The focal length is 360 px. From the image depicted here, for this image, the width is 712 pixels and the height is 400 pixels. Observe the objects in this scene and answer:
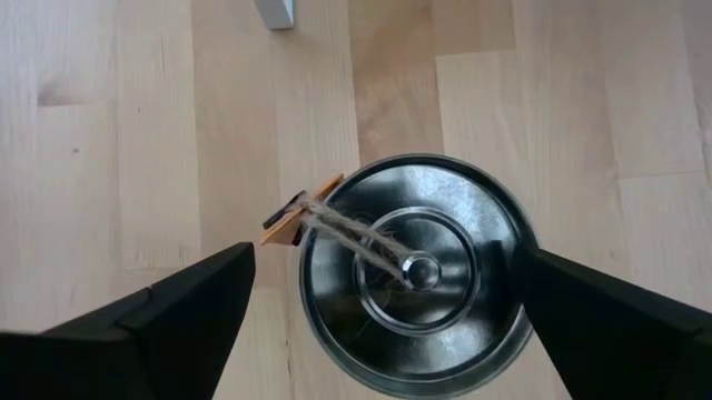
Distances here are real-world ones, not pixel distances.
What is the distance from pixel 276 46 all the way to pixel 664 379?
21.3 cm

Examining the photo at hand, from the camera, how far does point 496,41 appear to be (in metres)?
0.204

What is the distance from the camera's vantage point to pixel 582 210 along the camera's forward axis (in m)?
0.196

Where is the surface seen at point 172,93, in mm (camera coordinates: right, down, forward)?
(-105, -61, 208)

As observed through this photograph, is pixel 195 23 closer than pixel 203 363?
No

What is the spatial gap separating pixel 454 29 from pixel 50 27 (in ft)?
0.780

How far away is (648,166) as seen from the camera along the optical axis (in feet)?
0.645

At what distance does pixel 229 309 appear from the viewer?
0.294 ft

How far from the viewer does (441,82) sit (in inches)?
8.02

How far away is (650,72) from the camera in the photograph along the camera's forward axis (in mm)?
200

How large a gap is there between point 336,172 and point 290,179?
0.026 metres

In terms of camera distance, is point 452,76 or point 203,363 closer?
point 203,363

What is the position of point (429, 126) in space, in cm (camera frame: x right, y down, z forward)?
(4.2, -4.1, 20.2)

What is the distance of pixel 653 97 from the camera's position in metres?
0.199

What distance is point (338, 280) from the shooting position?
0.115 m

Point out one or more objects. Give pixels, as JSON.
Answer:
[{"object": "tin", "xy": [414, 272]}]

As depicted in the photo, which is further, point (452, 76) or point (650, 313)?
point (452, 76)

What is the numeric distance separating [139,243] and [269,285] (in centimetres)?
7.8
